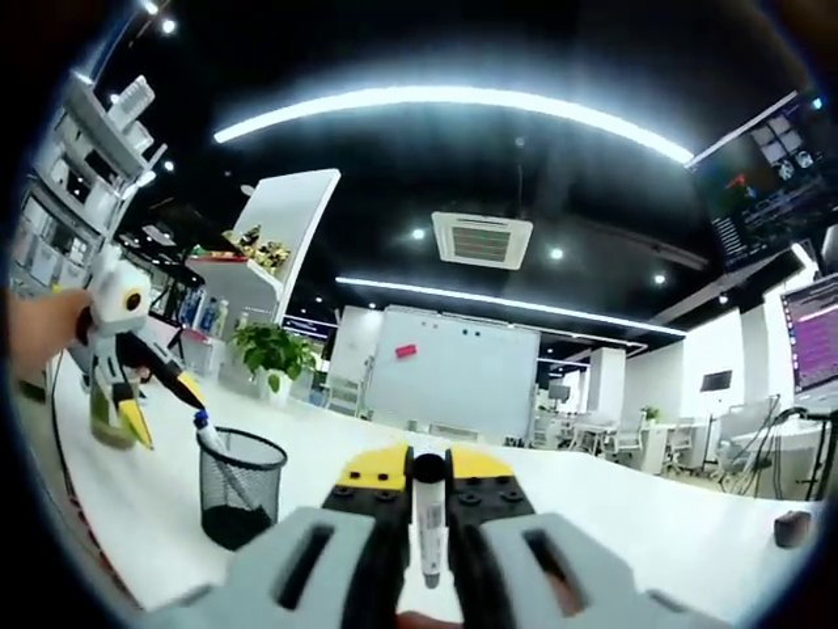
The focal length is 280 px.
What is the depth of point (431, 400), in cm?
140.6
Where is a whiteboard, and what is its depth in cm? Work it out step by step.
Location: (469, 374)
Edges: (374, 361), (533, 383)
Apparent size = sqrt((533 - 374)^2 + (383 - 361)^2) = 161 px
Real size ≈ 86.9 cm
Distance from the camera = focal length * real size / apparent size = 280 * 86.9 / 161 = 151.1 cm
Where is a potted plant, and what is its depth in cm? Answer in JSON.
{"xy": [275, 354], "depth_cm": 87.2}
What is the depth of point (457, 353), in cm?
146.5
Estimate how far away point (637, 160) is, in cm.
177.4
